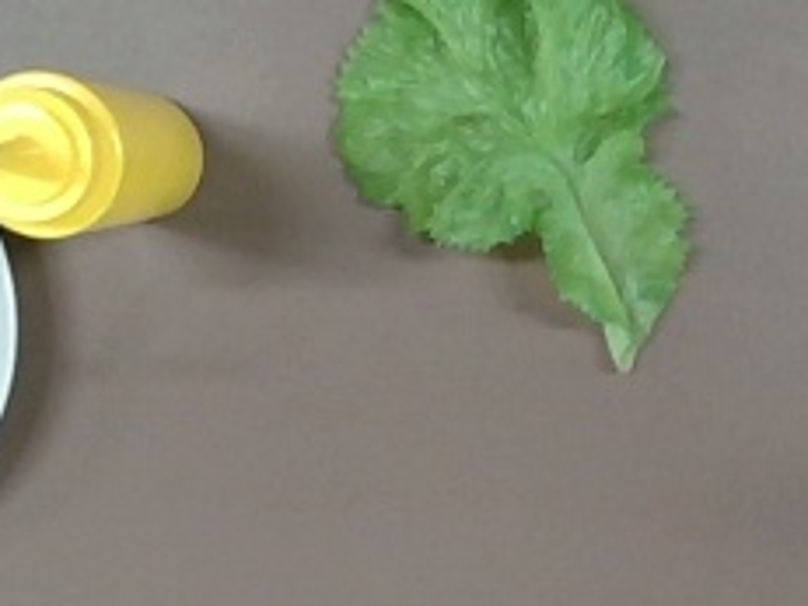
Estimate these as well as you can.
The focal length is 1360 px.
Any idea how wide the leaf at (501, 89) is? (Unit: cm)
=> 14.4
